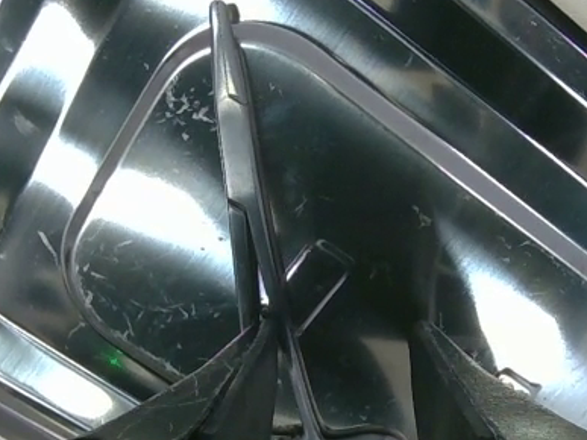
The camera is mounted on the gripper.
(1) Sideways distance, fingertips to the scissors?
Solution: Left 2.2 centimeters.
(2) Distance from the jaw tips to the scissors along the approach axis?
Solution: 1.8 centimeters.
